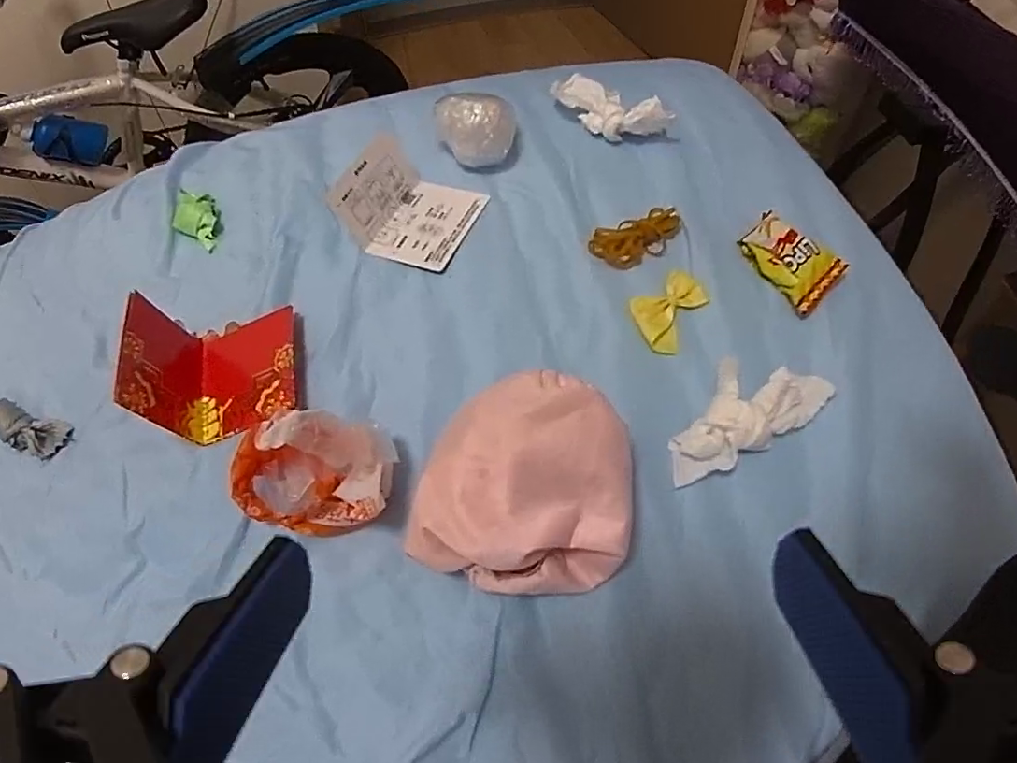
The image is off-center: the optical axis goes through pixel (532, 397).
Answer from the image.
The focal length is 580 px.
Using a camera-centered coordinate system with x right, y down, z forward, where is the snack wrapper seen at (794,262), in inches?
(7.4, -3.4, 15.3)
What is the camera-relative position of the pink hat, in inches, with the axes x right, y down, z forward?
(-0.3, 2.1, 11.1)
